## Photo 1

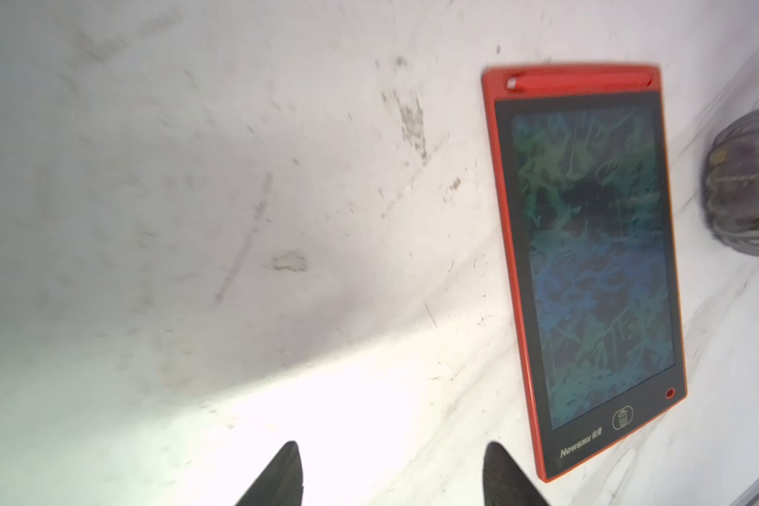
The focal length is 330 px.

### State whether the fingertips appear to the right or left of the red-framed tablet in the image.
left

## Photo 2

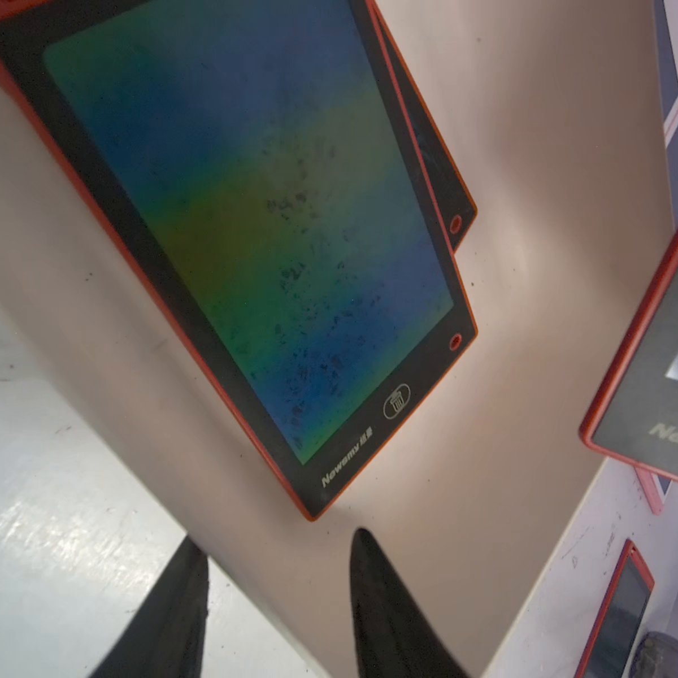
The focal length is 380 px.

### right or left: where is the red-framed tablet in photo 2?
left

